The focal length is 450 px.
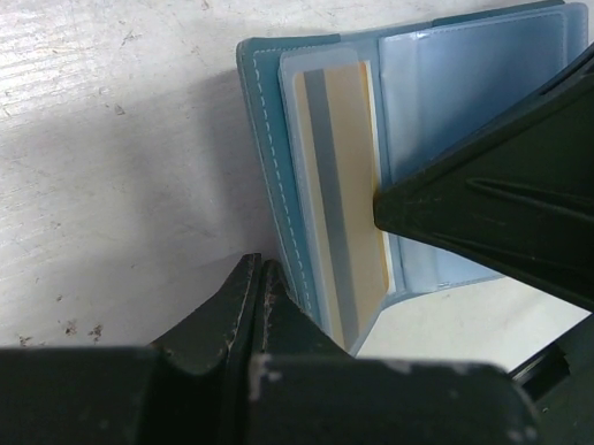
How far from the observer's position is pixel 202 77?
5.24 inches

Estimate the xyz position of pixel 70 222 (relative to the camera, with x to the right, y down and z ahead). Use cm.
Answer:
(-6.3, 0.0, 12.3)

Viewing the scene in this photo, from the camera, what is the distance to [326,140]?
13.0 cm

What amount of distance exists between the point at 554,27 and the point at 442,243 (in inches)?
3.28

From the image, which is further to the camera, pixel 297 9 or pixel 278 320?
pixel 297 9

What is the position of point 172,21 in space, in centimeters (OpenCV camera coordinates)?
(-3.6, -5.7, 12.6)

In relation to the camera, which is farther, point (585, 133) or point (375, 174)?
point (375, 174)

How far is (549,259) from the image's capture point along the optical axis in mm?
131

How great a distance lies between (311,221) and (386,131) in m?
0.053

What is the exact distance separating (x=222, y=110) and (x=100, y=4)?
44 millimetres

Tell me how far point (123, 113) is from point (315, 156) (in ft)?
0.182

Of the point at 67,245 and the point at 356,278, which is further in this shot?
the point at 356,278

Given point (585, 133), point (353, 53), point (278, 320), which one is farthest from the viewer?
point (353, 53)

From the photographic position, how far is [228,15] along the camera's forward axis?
0.133 m

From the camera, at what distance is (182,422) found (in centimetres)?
4.7

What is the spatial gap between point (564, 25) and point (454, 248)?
0.086 meters

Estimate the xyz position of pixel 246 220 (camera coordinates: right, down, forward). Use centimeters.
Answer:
(-1.7, -0.1, 14.8)

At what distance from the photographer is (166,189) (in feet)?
0.440

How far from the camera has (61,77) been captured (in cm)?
11.6

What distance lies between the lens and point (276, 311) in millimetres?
98

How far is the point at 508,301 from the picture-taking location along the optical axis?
8.67 inches

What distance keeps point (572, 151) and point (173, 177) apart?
0.110 meters

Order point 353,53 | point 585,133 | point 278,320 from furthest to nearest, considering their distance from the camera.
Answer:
point 353,53
point 585,133
point 278,320
